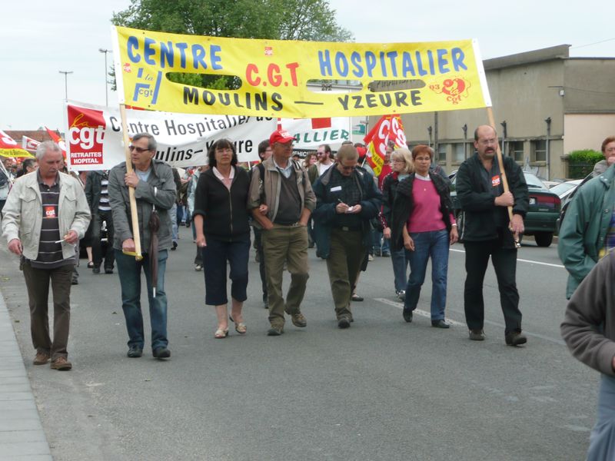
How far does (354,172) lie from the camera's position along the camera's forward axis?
10.1m

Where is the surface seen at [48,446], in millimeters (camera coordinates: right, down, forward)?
(-1497, 1249, 5734)

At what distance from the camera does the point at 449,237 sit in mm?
10273

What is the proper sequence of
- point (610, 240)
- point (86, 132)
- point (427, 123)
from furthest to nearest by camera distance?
point (427, 123) → point (86, 132) → point (610, 240)

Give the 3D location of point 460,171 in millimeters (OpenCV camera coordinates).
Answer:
(1382, -533, 9000)

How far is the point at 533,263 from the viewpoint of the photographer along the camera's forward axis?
16.8m

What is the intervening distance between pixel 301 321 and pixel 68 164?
4103 millimetres

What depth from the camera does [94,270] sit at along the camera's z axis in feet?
52.5

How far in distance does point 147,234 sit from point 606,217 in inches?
158

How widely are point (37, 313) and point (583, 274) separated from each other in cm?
457

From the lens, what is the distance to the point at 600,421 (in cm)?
345

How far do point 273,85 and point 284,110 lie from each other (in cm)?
27

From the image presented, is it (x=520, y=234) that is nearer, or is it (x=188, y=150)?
(x=520, y=234)

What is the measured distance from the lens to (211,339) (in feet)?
31.3

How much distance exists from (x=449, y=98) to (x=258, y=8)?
53.6 meters

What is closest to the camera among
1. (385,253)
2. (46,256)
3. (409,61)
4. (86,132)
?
(46,256)

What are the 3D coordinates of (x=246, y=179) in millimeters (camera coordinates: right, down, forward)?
(-578, -483, 9398)

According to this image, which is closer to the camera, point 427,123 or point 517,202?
point 517,202

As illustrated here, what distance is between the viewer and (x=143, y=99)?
30.3ft

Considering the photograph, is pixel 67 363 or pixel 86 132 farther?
pixel 86 132

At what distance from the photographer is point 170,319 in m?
10.9

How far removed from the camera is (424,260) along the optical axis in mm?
10148

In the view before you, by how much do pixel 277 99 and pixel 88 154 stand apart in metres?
3.20
